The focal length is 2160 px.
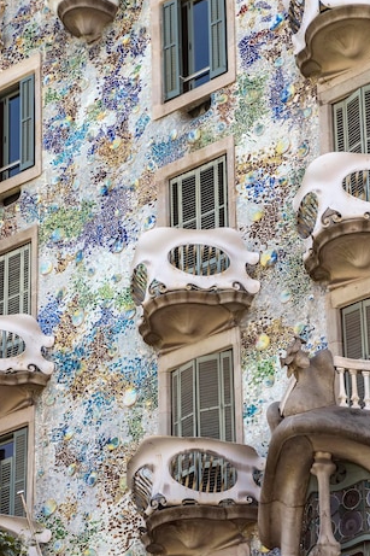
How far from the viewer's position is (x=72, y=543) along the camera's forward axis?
27.0 m

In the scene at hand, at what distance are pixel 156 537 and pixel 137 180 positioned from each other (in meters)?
5.36

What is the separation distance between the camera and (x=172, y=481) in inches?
987

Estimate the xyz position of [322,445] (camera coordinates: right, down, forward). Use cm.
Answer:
(146, 178, 2293)

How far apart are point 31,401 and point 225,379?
3434 mm

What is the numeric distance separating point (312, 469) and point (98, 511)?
458 centimetres

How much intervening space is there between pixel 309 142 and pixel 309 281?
187 cm

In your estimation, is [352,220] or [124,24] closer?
[352,220]

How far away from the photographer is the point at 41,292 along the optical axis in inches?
1149

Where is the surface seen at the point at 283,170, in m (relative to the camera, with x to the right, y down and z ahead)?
(1.21, -1.32, 26.55)

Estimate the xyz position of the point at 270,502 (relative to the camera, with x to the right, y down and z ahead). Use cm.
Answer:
(93, 245, 2361)

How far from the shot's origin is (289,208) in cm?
2620

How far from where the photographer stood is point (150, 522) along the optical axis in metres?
25.2

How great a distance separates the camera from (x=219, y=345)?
26.3m

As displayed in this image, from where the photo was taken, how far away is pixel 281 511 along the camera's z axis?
2356cm

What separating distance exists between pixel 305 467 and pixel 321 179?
3671mm

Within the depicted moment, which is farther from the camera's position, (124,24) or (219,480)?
(124,24)

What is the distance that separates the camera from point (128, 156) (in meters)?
28.8

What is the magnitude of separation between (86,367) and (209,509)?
385cm

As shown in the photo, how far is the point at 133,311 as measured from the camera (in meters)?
27.7
